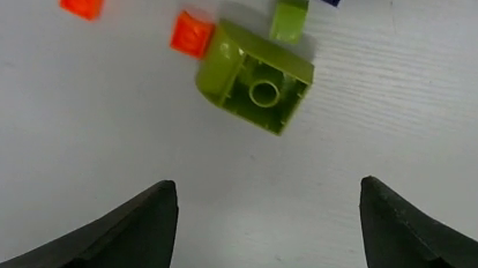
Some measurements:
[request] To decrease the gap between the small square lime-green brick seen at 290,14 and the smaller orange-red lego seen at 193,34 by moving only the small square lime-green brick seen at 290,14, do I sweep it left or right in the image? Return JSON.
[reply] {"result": "left"}
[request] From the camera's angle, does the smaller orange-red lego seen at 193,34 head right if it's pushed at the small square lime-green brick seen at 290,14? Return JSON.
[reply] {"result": "yes"}
